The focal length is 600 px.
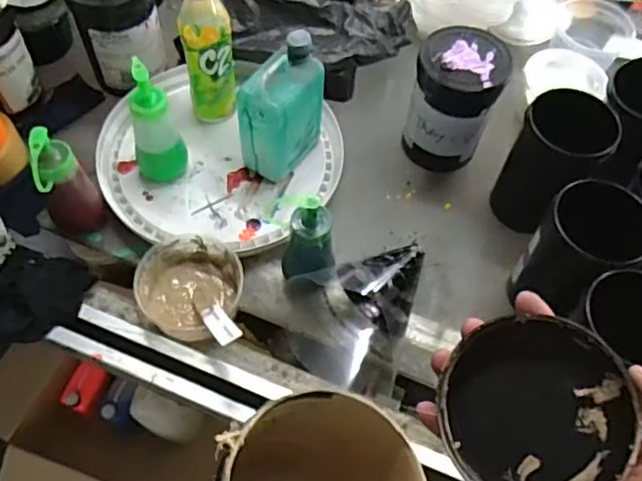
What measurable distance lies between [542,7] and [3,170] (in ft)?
2.644

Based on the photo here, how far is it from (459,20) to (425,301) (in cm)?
42.2

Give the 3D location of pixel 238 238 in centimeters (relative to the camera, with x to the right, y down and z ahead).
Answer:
(-9.9, -0.3, 72.6)

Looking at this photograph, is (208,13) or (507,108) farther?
(507,108)

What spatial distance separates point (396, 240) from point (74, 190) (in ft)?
1.287

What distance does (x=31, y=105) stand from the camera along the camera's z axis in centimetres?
80.8

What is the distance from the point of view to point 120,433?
1274 millimetres

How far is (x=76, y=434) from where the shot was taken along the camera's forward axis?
49.66 inches

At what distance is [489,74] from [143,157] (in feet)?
1.381

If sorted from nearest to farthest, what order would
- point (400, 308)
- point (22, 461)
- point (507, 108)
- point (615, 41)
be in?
1. point (400, 308)
2. point (507, 108)
3. point (615, 41)
4. point (22, 461)

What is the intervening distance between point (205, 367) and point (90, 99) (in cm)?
43.0

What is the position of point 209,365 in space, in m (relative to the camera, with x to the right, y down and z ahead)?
(-0.121, 0.135, 0.652)

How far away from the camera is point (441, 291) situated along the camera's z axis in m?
0.732

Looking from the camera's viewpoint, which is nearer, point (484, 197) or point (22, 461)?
point (484, 197)

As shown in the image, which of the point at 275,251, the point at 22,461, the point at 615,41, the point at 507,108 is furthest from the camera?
the point at 22,461

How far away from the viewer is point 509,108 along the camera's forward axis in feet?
2.716

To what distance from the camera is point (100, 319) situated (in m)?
0.659

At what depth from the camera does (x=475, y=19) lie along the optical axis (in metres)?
0.855

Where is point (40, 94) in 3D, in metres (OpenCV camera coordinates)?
(-0.379, -0.198, 0.815)

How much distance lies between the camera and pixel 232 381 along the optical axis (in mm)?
645

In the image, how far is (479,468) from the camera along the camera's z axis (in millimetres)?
371

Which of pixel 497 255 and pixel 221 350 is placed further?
pixel 497 255

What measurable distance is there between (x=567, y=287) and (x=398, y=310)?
0.593 feet
